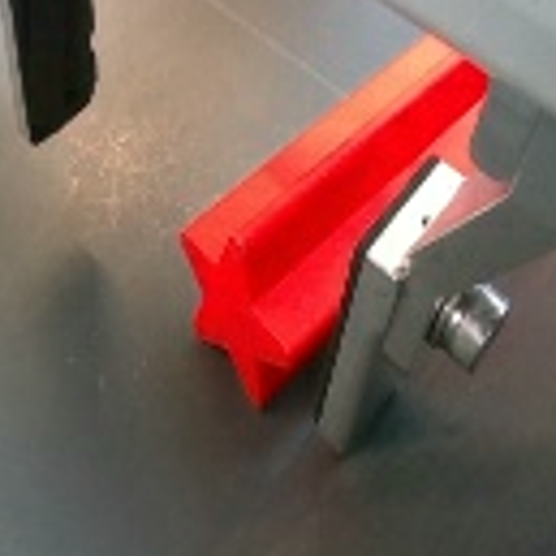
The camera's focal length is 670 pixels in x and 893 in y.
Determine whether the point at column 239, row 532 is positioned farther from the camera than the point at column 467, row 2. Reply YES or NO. YES
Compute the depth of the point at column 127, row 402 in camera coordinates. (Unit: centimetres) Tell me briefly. That's 15.2 cm.
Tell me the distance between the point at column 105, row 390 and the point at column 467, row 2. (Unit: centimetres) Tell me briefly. The distance is about 10.7 cm.
